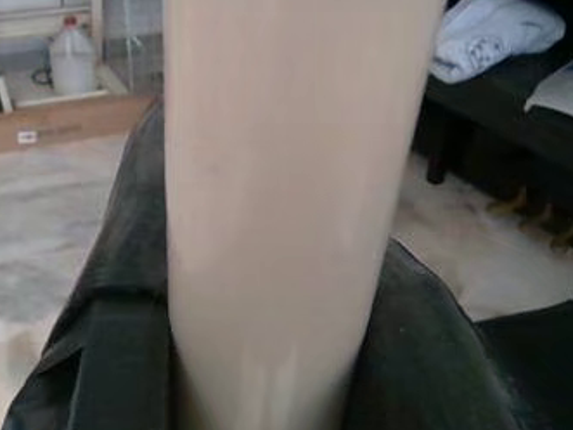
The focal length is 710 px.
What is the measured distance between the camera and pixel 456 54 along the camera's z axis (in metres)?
1.22

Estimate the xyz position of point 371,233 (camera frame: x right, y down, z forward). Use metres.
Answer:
(0.007, 0.002, 0.065)

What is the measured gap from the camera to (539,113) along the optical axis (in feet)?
3.64

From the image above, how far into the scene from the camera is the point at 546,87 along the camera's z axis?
43.95 inches

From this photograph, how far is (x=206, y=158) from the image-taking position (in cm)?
6.2

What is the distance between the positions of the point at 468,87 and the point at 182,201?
1212mm

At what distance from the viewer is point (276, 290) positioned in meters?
0.06

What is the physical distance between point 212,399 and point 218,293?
16mm

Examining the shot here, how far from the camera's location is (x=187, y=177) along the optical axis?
64mm

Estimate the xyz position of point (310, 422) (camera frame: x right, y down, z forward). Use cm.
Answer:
(0.2, 2.1, 7.4)

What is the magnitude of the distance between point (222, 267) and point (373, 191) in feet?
0.05

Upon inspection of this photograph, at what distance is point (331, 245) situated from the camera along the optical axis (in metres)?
0.06

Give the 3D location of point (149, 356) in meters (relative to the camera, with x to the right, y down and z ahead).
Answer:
(-0.014, 0.014, 0.069)

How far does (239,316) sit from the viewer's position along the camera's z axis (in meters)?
0.07

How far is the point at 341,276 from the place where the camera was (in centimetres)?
6.5
